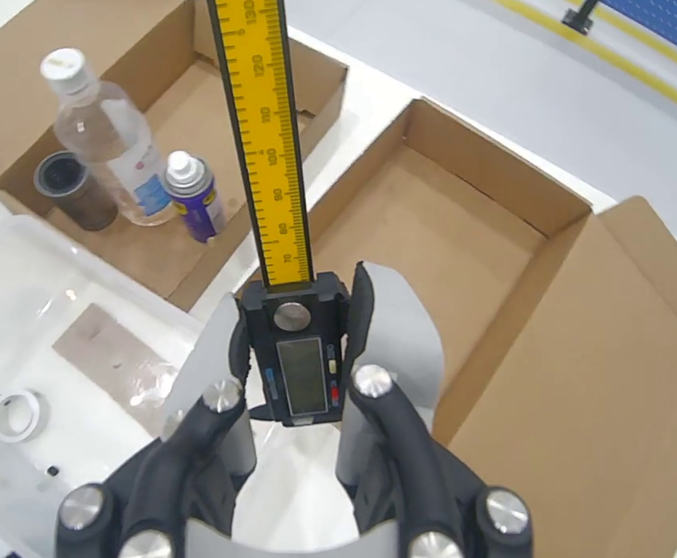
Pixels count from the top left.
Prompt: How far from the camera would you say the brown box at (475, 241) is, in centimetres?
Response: Approximately 44.4 centimetres

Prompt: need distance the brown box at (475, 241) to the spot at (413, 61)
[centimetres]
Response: Approximately 161.1 centimetres

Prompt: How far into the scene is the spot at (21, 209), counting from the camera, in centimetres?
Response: Approximately 32.2 centimetres

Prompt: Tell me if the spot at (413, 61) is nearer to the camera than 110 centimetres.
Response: No

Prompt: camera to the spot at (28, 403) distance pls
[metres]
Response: Approximately 0.323 metres

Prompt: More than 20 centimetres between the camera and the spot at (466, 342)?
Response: Yes

